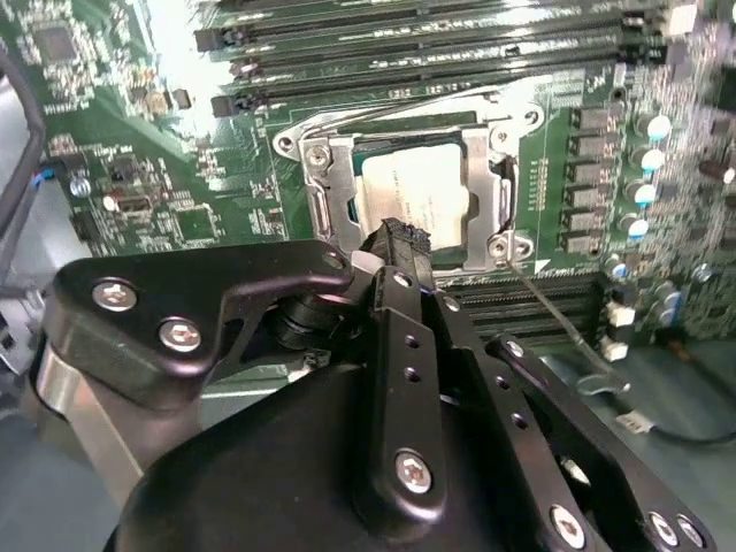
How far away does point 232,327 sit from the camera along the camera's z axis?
3.74 inches

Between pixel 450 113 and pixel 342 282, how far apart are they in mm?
95

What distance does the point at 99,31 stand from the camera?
0.158 meters

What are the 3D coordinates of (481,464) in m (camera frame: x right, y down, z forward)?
(0.020, 0.033, 0.079)

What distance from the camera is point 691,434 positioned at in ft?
0.599

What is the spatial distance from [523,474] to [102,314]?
6.7 cm

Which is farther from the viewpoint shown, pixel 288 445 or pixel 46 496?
pixel 46 496

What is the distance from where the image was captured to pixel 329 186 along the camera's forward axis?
182 millimetres

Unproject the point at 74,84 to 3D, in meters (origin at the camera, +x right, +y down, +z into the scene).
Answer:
(-0.108, -0.070, 0.167)

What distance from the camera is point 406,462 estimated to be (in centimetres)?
6.3

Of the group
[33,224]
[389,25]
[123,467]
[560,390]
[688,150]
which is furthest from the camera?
[33,224]

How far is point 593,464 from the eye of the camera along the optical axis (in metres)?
0.094

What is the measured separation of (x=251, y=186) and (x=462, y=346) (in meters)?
0.118

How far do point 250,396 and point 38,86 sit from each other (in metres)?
0.159

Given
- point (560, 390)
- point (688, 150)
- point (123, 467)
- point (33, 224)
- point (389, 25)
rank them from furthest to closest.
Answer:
point (33, 224) > point (688, 150) > point (389, 25) > point (560, 390) > point (123, 467)

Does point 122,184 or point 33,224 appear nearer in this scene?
point 122,184

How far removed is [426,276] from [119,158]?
0.132 metres

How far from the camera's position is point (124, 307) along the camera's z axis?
0.222 feet

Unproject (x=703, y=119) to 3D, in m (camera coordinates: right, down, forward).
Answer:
(0.128, -0.059, 0.171)

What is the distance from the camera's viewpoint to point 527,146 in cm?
17.7

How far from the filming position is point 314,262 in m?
0.107

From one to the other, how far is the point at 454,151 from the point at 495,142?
1.6cm

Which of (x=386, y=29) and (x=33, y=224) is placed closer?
(x=386, y=29)
